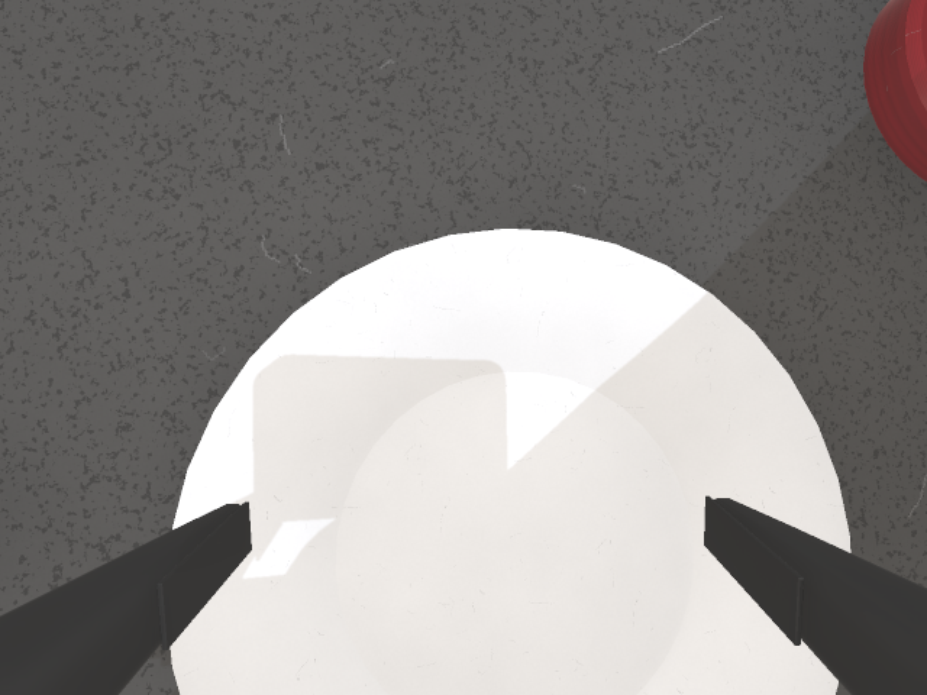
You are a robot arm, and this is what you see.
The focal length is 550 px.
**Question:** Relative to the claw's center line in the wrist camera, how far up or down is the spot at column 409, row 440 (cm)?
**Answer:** up by 0.3cm

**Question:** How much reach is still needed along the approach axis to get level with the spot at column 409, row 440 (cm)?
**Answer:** 5.1cm

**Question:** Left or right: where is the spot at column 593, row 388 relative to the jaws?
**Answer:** right

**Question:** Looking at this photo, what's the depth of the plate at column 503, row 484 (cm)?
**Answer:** 16.7cm

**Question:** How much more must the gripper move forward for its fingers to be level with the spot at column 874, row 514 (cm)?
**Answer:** 6.6cm

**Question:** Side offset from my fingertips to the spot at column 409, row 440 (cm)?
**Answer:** left by 2.0cm

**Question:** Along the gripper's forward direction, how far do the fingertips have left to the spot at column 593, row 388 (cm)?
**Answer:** 6.0cm

